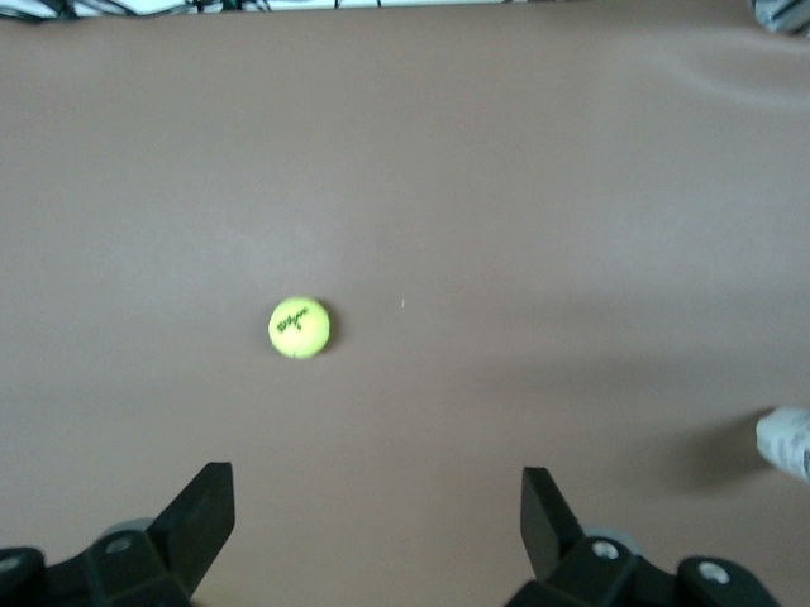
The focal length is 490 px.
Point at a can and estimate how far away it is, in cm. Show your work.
Position in the image: (787, 440)
Edges: (782, 406), (782, 471)
Apparent size = 471 − 406 = 65 px
Actual size ≈ 7.9 cm
Distance = focal length × actual size ÷ apparent size = 490 × 7.9 ÷ 65 = 59.6 cm
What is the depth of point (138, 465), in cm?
61.9
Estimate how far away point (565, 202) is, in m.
0.586
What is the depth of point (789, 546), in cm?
60.6
